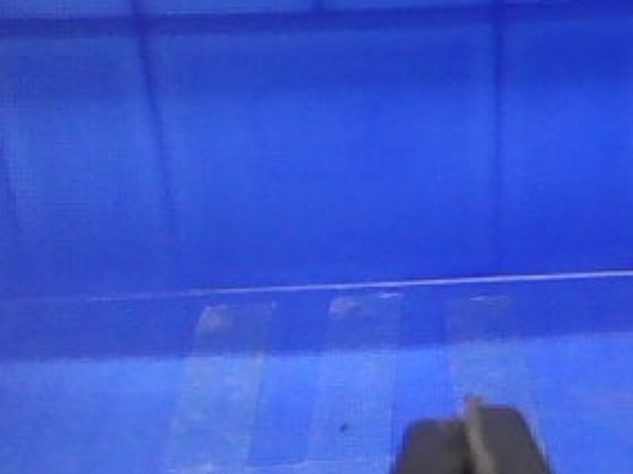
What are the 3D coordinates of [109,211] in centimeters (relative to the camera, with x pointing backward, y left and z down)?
(-45.7, 8.1, -1.1)

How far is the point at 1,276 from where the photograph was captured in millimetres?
477

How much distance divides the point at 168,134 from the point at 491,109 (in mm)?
125

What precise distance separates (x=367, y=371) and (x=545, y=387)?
0.068 metres

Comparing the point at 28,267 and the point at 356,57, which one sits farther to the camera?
the point at 28,267

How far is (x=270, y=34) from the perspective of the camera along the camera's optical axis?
41.5cm

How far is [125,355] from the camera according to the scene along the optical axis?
0.446 meters

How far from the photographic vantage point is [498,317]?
1.438 ft

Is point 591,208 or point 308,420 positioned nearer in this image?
point 308,420

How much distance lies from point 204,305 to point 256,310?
0.022m

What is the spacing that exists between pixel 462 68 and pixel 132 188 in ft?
0.457

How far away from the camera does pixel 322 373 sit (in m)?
0.423

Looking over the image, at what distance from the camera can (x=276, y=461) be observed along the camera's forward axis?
0.386 metres

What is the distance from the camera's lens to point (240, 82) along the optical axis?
0.426 m

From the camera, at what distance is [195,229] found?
458mm

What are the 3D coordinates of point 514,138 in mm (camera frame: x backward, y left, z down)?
(-428, -77, -39)

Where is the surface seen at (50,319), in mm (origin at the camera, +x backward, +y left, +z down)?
(-470, 106, 33)

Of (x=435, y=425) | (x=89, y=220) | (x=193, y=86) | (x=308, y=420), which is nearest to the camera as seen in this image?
(x=435, y=425)

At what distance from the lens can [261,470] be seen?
1.256 ft

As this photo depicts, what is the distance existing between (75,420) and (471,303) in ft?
0.513

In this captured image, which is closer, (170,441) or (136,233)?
(170,441)

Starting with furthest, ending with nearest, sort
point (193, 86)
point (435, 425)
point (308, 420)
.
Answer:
point (193, 86)
point (308, 420)
point (435, 425)

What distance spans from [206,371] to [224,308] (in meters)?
0.038
